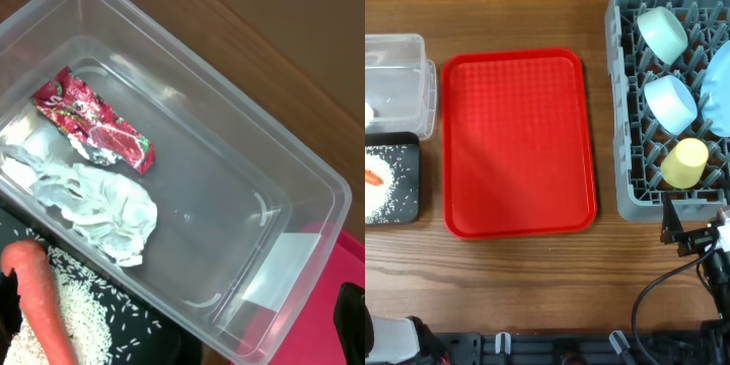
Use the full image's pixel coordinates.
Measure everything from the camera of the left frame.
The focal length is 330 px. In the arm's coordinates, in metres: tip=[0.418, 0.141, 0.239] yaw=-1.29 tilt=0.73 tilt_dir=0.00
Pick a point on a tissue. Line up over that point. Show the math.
Tissue: at (91, 197)
Spot straight below the gripper: (125, 277)
Offset right in the image ≈ -0.030 m
Offset up in the image ≈ 0.070 m
Image right, in the arm's axes = (cos(yaw), sin(yaw)) = (cos(-1.29), sin(-1.29)) = (0.277, -0.961)
Image up, in the arm's axes = (-sin(yaw), cos(yaw)) = (0.961, 0.277)
Move = offset right * image right + offset up * image up = -0.030 * (0.277, -0.961) + 0.070 * (0.961, 0.277) = (0.059, 0.048) m
Goal = tip + move = (0.418, 0.141) + (0.059, 0.048) = (0.477, 0.189) m
Length of the move = sqrt(0.059^2 + 0.048^2) = 0.076 m
Already lined up (within 0.02 m)? 0.076 >= 0.02, so no
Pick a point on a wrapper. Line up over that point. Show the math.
Wrapper: at (95, 120)
Spot straight below the gripper: (125, 277)
Offset right in the image ≈ -0.033 m
Offset up in the image ≈ 0.156 m
Image right, in the arm's axes = (cos(yaw), sin(yaw)) = (cos(-1.29), sin(-1.29)) = (0.277, -0.961)
Image up, in the arm's axes = (-sin(yaw), cos(yaw)) = (0.961, 0.277)
Move = offset right * image right + offset up * image up = -0.033 * (0.277, -0.961) + 0.156 * (0.961, 0.277) = (0.141, 0.075) m
Goal = tip + move = (0.418, 0.141) + (0.141, 0.075) = (0.559, 0.216) m
Length of the move = sqrt(0.141^2 + 0.075^2) = 0.160 m
Already lined up (within 0.02 m)? 0.160 >= 0.02, so no
